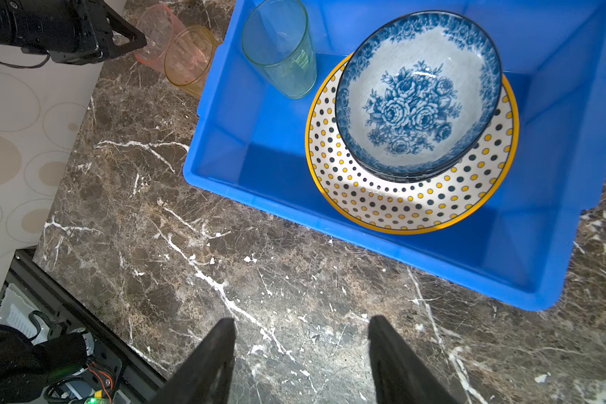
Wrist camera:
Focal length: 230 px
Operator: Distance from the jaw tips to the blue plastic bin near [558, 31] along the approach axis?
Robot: ~19.0 centimeters
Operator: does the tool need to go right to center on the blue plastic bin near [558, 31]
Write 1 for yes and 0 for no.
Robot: 1
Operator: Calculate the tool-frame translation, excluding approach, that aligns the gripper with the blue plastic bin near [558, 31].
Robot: 23.7 centimeters to the right / 11.7 centimeters up
